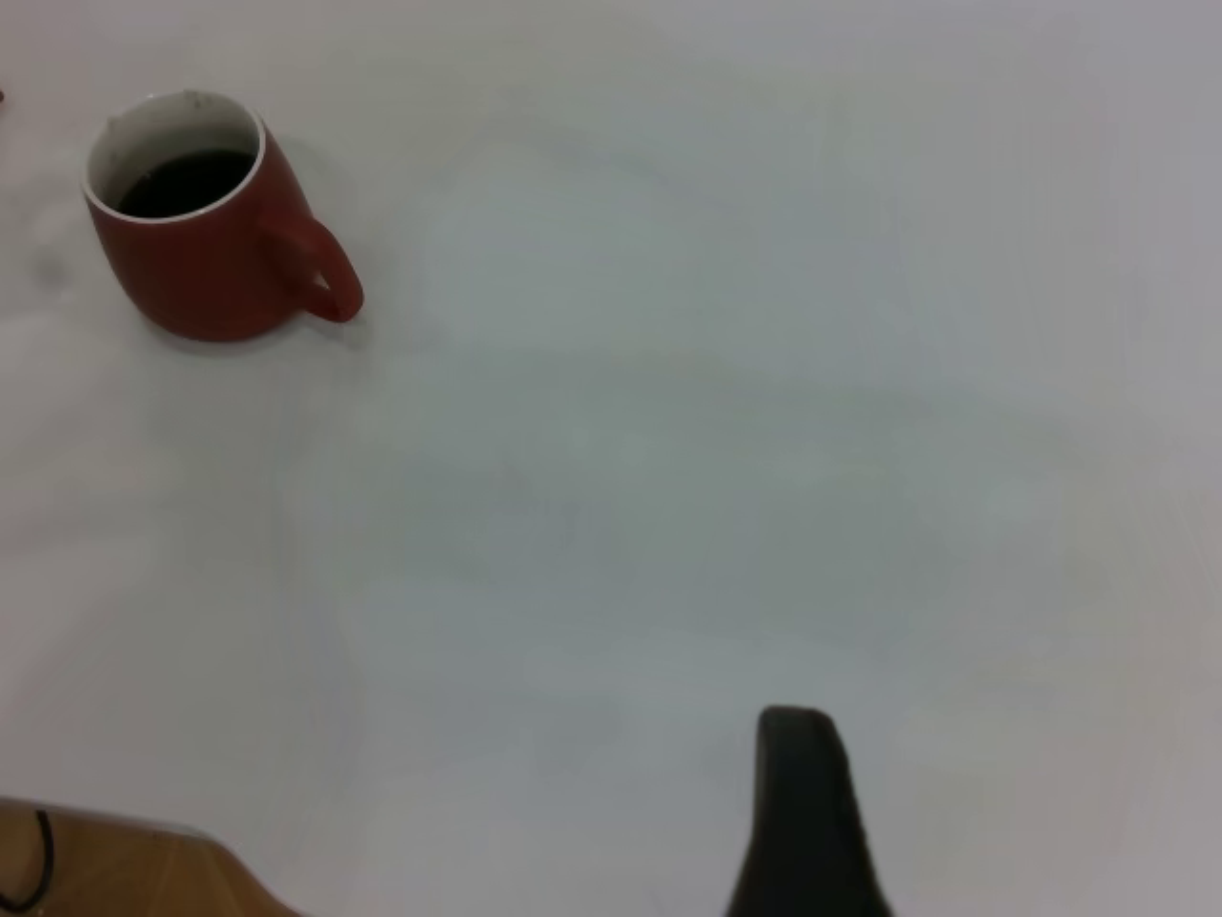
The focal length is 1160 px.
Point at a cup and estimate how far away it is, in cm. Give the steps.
Position in the image: (189, 249)
Edge pixels: (122, 287), (297, 177)
Size in the image = sqrt((297 - 122)**2 + (287 - 177)**2) = 207 px
True size ~ 9.7 cm
Distance = focal length * true size / size in the image = 1160 * 9.7 / 207 = 54.4 cm
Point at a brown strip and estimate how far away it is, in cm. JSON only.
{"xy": [115, 872], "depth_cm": 46.2}
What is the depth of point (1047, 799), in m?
0.472
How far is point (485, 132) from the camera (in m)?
0.649
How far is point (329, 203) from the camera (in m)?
0.624
